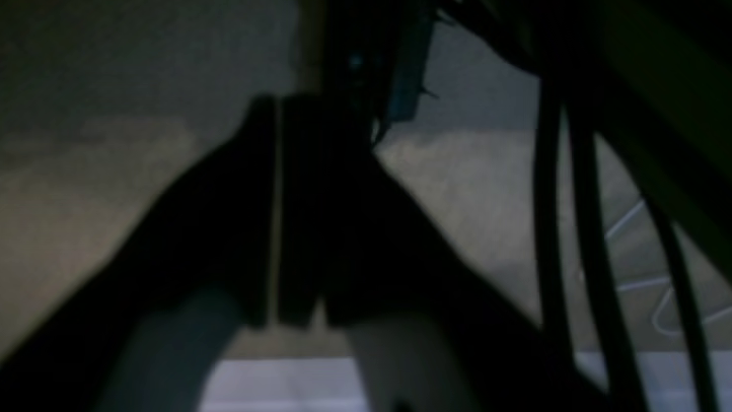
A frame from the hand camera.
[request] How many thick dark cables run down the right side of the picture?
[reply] Three
[request] What's the range from the camera to the grey-beige carpeted floor at (58, 58)?
[reply] It's about 20.0 inches away.
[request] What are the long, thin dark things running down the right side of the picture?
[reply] They look like black cables.
[request] Along the viewing direction, how far away is point (40, 77)?
[reply] About 20.3 inches.
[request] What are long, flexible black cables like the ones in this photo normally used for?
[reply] They are normally used to carry electrical power or signals between devices.
[request] Depth to point (118, 58), please.
[reply] It's roughly 20.4 inches from the lens.
